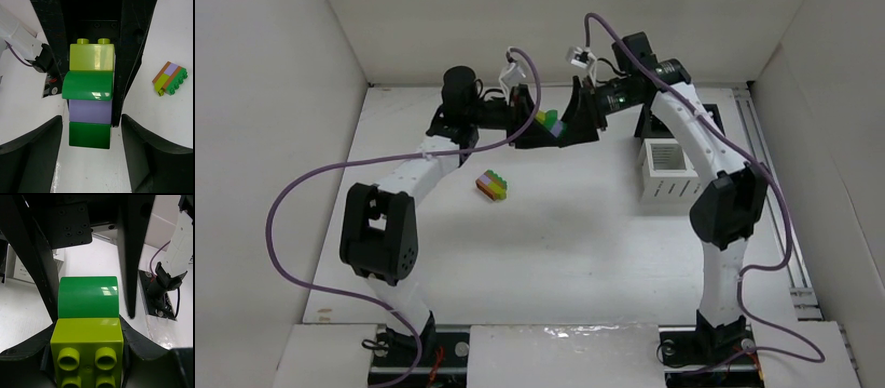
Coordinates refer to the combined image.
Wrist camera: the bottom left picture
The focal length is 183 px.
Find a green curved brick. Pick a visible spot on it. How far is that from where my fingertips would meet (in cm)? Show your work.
Where the fingertips would meet: pixel (91, 317), depth ≈ 14.9 cm
Green curved brick: pixel (88, 297), depth ≈ 9.3 cm
Ahead = object depth - fingertip depth = 9.3 - 14.9 = -5.6 cm
Right of the fingertips ≈ 0.1 cm
Down from the fingertips ≈ -1.6 cm
Total distance = √(ahead² + right² + down²) = √((-5.6)² + 0.1² + (-1.6)²) = 5.8 cm
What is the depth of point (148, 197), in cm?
10.1
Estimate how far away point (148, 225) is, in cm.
11.2
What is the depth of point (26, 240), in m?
0.11
